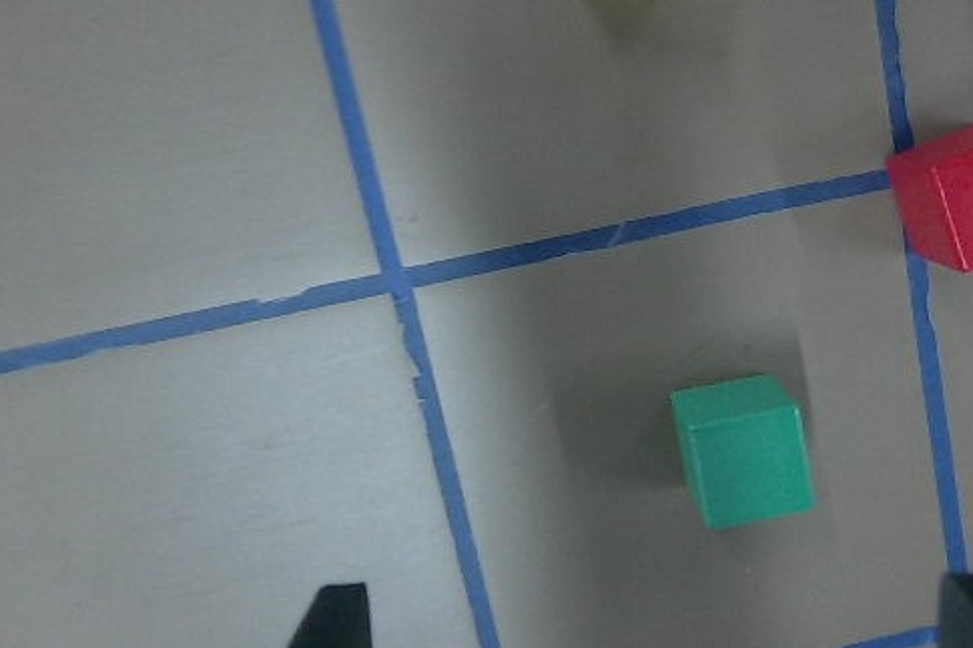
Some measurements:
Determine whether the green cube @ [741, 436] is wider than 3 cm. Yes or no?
yes
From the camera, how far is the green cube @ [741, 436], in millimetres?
399 mm
